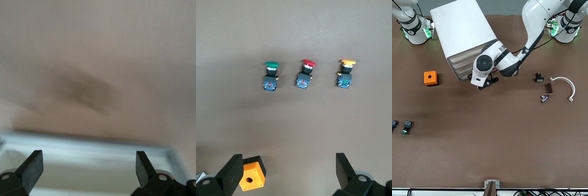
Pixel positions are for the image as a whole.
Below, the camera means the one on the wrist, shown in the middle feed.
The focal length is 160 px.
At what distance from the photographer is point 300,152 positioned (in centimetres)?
54.7

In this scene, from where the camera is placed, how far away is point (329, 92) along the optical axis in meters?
0.480

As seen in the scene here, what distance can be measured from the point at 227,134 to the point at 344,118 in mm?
385

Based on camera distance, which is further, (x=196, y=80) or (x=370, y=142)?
(x=370, y=142)

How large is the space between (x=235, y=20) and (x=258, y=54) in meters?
0.103

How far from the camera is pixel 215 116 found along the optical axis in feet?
1.659

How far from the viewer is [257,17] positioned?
417mm

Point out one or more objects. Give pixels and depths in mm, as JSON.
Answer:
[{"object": "green button", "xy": [271, 74], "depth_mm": 441}]

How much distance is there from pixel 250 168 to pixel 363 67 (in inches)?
18.22

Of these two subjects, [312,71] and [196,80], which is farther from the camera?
[196,80]

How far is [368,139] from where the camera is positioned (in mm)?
531

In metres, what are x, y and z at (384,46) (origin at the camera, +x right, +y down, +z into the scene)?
(0.257, -0.147, 0.437)

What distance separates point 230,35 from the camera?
432 millimetres

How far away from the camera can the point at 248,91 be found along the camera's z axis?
0.480m

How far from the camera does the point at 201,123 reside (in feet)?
1.681

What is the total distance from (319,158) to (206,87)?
434mm

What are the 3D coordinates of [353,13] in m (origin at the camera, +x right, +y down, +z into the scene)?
(0.158, -0.224, 0.412)
